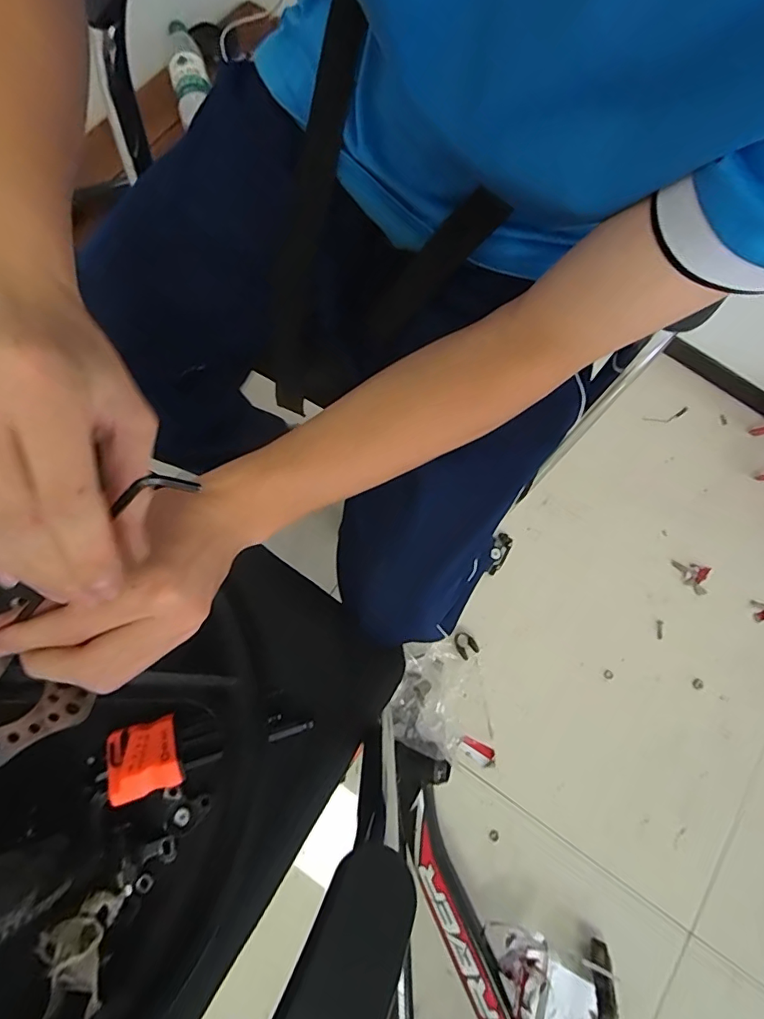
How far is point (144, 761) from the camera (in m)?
0.366
